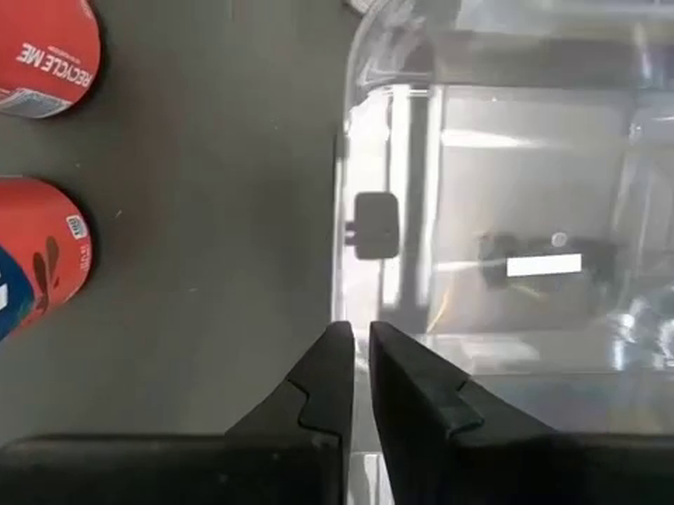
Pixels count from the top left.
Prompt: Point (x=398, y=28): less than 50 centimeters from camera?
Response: Yes

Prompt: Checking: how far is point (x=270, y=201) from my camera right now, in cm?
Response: 22.4 centimeters

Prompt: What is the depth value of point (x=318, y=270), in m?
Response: 0.232 meters

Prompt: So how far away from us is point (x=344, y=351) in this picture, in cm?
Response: 8.5 centimeters

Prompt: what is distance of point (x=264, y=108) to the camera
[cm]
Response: 21.6 centimeters

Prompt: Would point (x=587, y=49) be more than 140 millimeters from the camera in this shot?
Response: Yes

